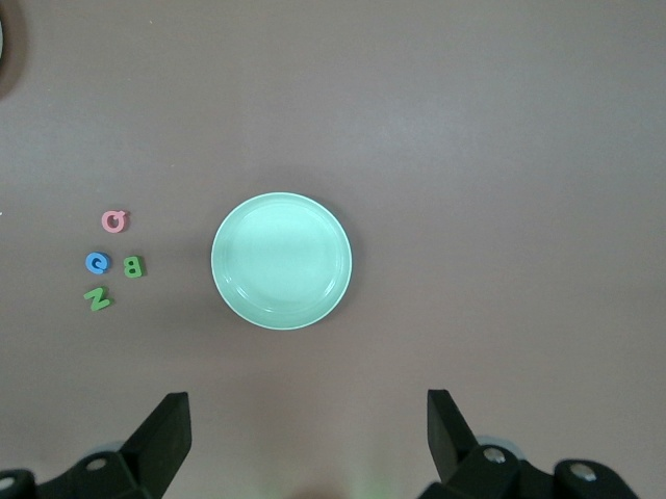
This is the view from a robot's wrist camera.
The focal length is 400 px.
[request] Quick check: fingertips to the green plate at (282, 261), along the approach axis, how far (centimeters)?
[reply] 42.8 centimetres.
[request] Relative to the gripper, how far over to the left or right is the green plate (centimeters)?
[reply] Left: 6.2 centimetres.
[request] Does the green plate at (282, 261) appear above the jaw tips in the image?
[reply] Yes.
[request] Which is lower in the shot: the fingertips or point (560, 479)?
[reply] Point (560, 479).
